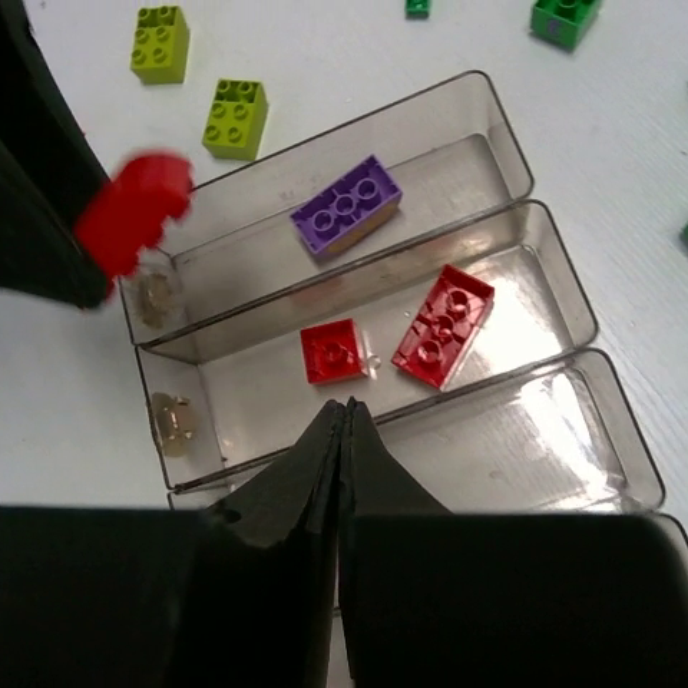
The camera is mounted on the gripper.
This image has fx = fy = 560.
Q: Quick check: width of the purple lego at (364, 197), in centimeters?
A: Best guess: 3.6 cm.
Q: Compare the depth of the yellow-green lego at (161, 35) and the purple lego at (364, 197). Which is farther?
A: The yellow-green lego.
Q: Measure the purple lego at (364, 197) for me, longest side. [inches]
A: My estimate is 2.6 in.
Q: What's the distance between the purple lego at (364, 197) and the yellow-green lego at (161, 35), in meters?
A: roughly 0.201 m
